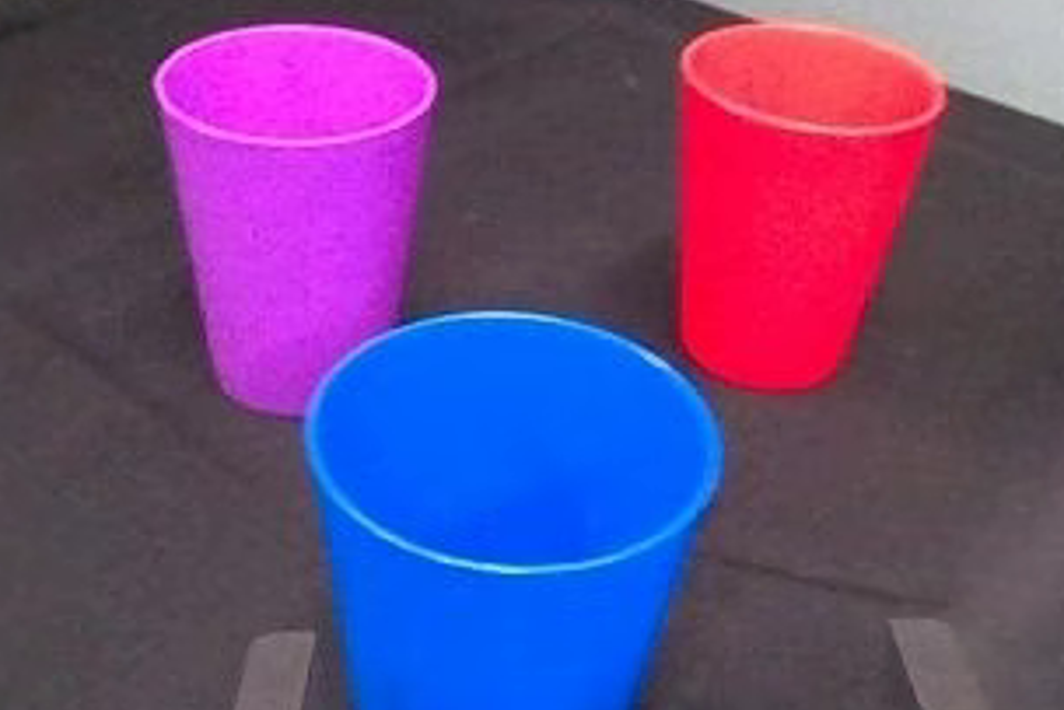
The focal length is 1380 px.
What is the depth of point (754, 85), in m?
0.37
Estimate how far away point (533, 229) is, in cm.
42.6
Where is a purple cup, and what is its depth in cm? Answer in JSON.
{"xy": [299, 211], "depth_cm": 30.0}
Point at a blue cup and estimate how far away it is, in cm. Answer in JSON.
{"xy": [512, 582], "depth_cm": 18.8}
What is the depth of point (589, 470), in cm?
24.7
